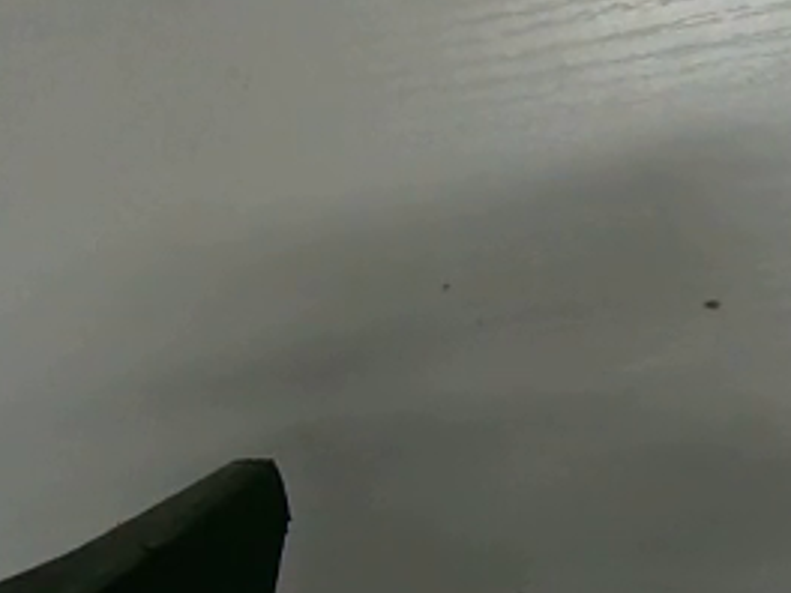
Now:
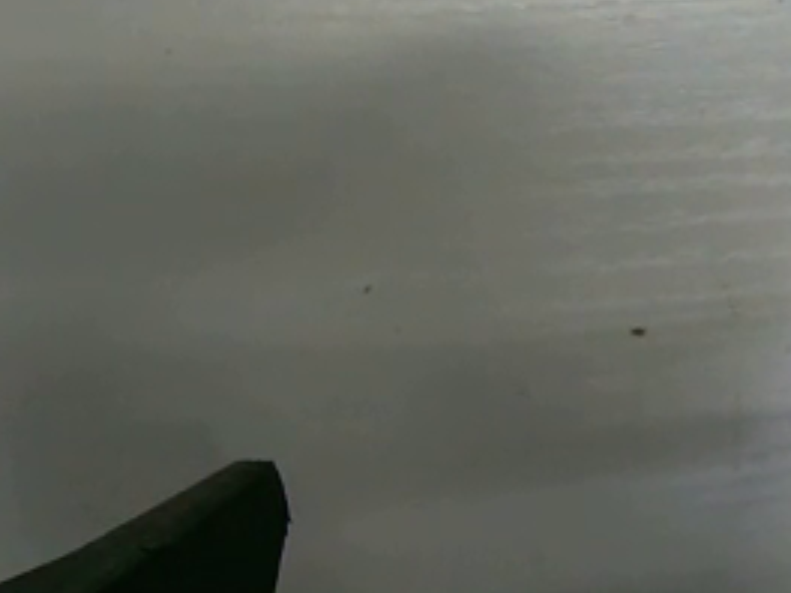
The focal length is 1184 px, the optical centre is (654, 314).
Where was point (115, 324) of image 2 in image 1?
[228, 339]
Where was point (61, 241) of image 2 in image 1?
[176, 266]
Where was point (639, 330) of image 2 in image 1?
[713, 303]
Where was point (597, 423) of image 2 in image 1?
[682, 400]
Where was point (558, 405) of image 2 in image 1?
[641, 384]
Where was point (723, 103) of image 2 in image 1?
[770, 68]
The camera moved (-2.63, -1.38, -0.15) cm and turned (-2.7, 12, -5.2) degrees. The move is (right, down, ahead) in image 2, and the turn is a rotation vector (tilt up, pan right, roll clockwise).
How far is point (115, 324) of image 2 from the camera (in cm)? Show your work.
Same point in image 1: (228, 339)
Lens distortion: small
Corrected for the turn = (228, 339) rotated by (2.7, -12, 5.2) degrees = (-78, 228)
Parallax in x = -78 - 115 = -193 px
Pixels from centre = -78 - 654 = -732 px
Depth = (focal length * move right - pixels from centre * move ahead) / parallax = (1184 * (-2.63) - (-732) * (-0.15)) / (-193) = (-3113.92 - 109.8) / (-193) = -3223.72 / (-193) = 16.7 cm
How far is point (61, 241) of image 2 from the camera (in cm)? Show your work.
Same point in image 1: (176, 266)
Lens distortion: small
Corrected for the turn = (176, 266) rotated by (2.7, -12, 5.2) degrees = (-137, 140)
Parallax in x = -137 - 61 = -198 px
Pixels from centre = -137 - 654 = -791 px
Depth = (focal length * move right - pixels from centre * move ahead) / parallax = (1184 * (-2.63) - (-791) * (-0.15)) / (-198) = (-3113.92 - 118.65) / (-198) = -3232.57 / (-198) = 16.3 cm
